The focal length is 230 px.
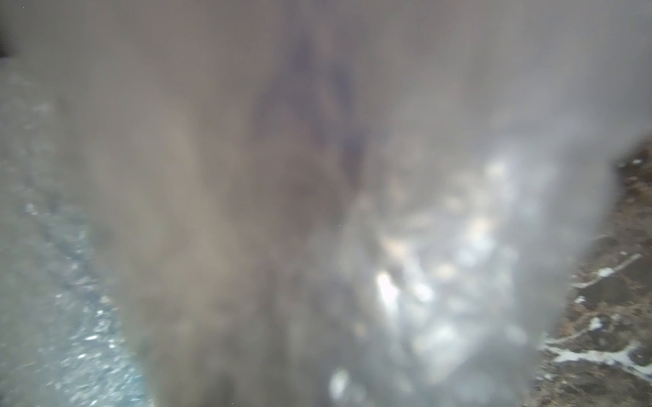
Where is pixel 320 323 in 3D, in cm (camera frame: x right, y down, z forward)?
(-0.2, 6.9, 14.0)

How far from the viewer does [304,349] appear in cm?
7.6

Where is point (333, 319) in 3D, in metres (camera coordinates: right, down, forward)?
(0.007, 0.073, 0.153)

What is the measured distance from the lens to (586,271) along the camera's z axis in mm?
167

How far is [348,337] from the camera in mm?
157

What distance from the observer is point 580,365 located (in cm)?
18.3

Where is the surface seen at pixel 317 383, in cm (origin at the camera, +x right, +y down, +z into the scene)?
(-0.3, 9.5, 12.9)

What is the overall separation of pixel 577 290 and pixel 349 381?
0.212 meters

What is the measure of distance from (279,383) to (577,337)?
0.752ft

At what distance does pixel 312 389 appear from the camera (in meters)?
0.127

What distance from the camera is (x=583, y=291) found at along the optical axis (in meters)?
0.170

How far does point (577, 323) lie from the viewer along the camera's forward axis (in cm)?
17.5

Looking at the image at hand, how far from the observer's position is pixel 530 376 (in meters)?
0.186

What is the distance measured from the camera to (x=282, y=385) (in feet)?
0.390
